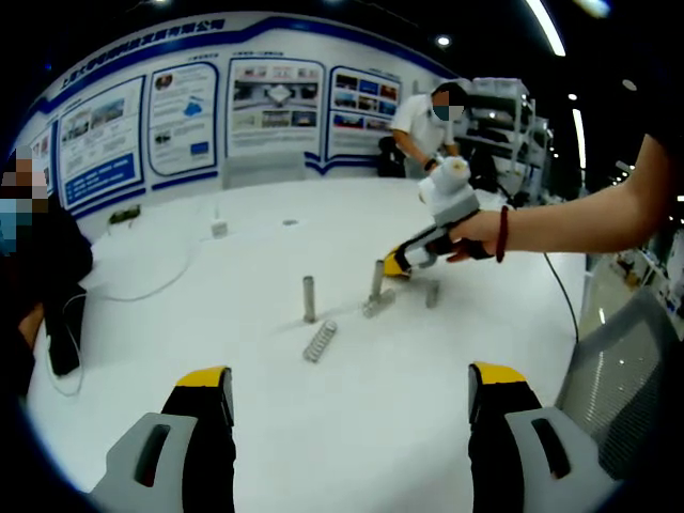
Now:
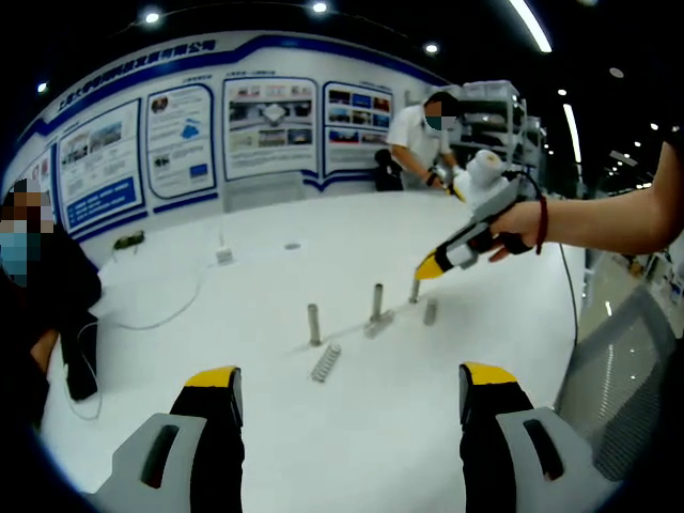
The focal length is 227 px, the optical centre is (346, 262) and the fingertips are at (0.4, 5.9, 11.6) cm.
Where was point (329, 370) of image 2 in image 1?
[323, 349]
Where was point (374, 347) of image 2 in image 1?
[372, 328]
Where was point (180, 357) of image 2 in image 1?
[166, 330]
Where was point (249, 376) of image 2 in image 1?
[239, 364]
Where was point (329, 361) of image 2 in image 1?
[324, 340]
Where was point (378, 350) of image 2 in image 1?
[376, 331]
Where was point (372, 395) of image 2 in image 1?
[369, 379]
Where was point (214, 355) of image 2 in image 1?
[202, 332]
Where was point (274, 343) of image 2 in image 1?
[265, 318]
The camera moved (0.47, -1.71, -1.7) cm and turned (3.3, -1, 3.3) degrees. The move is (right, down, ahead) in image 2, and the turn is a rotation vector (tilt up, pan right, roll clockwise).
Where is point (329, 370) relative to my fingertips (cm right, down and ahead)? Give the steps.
Match in image 1: (323, 349)
Lens distortion: small
With the camera's turn undone = (323, 349) rotated by (-3.3, 1, -3.3) degrees = (332, 365)
Shift in y = 365 − 370 = -5 px, too small to triangulate
Depth ≈ 23.8 cm
Right of the camera ≈ -2.0 cm
Down from the camera ≈ 12.3 cm
Offset = (right, down, depth) − fingertips = (-2.0, 12.3, 23.8) − (0.4, 5.9, 11.6) = (-2.4, 6.4, 12.2) cm
Between the fingers? no
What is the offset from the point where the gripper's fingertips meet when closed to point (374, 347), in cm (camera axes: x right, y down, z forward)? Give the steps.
Match in image 1: (372, 328)
Lens distortion: small
With the camera's turn undone = (372, 328) rotated by (-3.3, 1, -3.3) degrees = (381, 341)
Shift in x = 381 − 374 = 7 px, too small to triangulate
Depth ≈ 26.9 cm
Right of the camera ≈ 3.5 cm
Down from the camera ≈ 10.8 cm
Offset = (right, down, depth) − fingertips = (3.5, 10.8, 26.9) − (0.4, 5.9, 11.6) = (3.1, 4.9, 15.3) cm
Between the fingers? no
